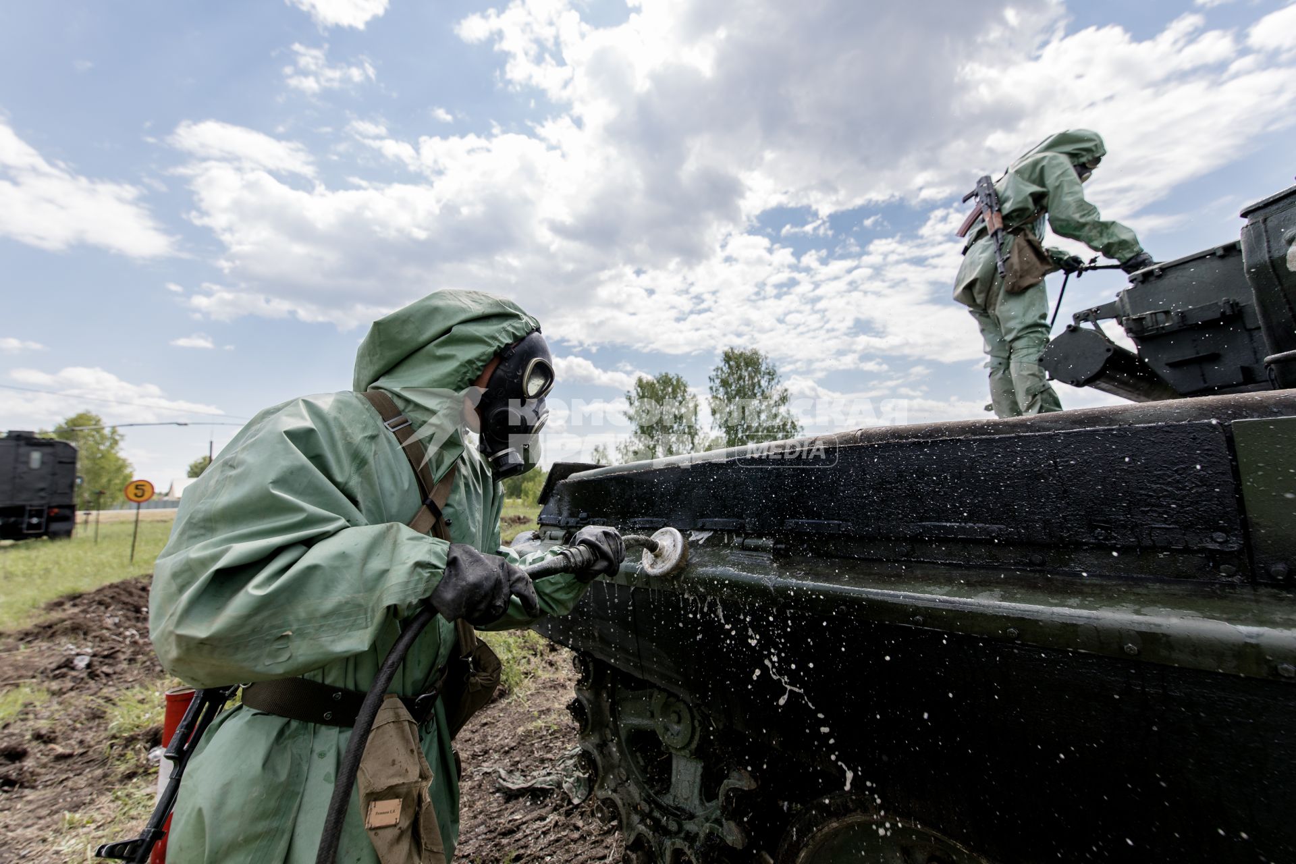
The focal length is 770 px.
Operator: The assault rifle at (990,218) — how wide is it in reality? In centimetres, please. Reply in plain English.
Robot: 23 cm
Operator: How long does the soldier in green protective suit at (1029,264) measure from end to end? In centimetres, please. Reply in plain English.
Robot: Probably 145 cm.
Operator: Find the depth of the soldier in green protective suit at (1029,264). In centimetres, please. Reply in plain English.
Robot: About 375 cm.
